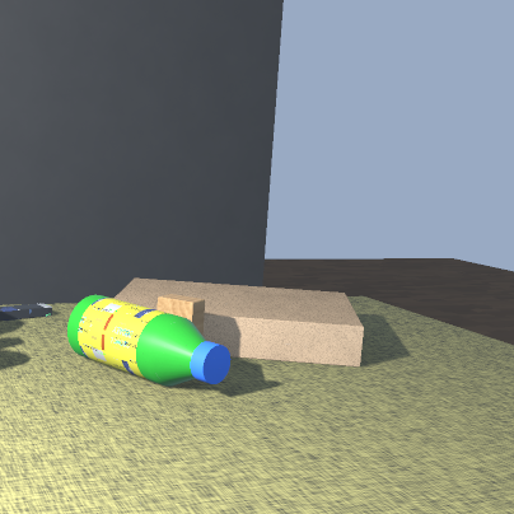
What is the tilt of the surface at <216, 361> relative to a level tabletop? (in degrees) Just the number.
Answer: 90
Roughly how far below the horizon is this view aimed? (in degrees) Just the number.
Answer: 7
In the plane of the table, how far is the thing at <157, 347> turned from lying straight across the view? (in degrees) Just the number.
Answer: 40
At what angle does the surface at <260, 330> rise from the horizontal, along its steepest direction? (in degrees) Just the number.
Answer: 90
